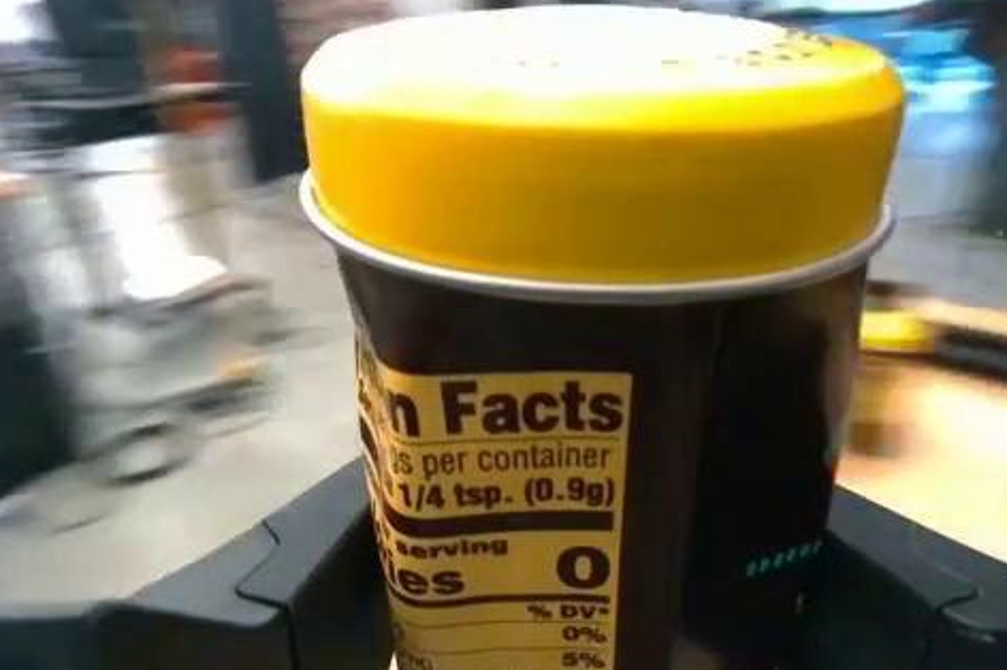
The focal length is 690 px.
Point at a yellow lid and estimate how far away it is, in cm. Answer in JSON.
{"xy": [598, 114], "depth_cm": 4.9}
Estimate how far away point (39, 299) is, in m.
2.038
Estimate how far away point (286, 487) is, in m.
1.932
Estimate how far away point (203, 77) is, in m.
3.771
